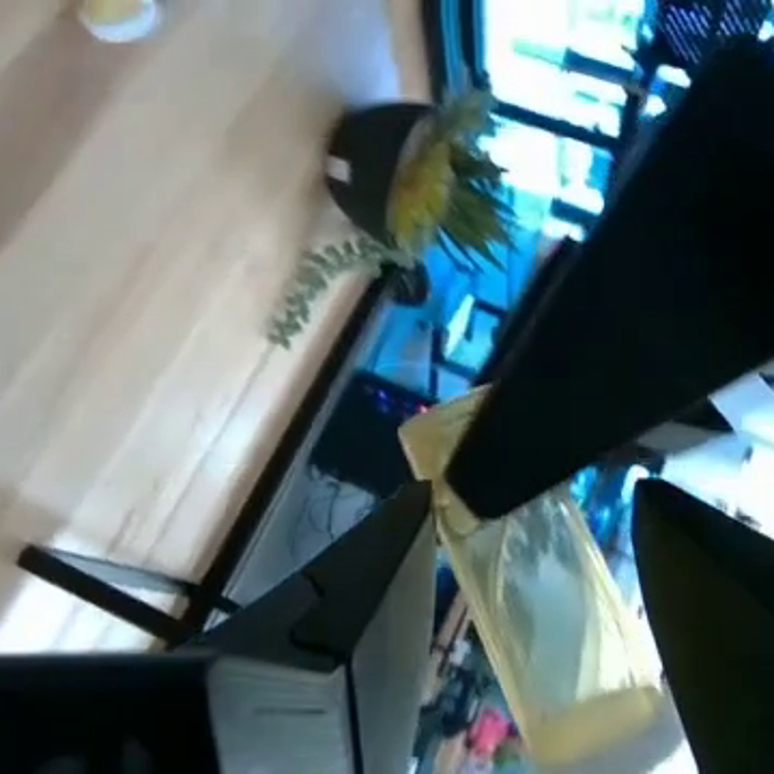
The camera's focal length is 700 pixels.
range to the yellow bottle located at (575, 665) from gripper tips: 2.8 cm
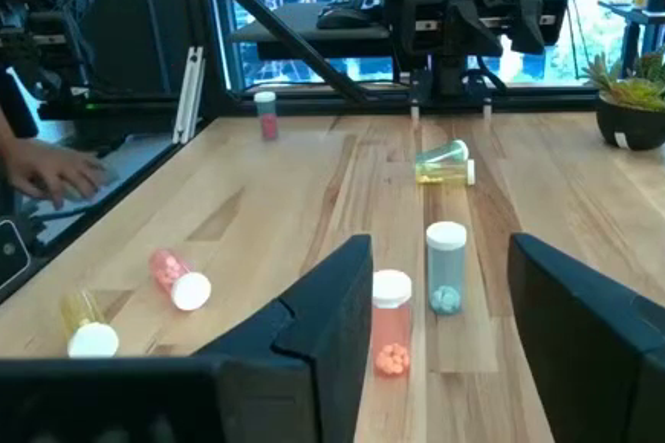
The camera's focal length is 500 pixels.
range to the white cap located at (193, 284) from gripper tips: 30.2 cm
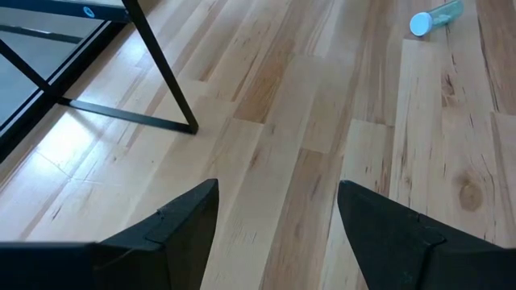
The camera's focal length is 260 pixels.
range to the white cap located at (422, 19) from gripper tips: 33.2 cm
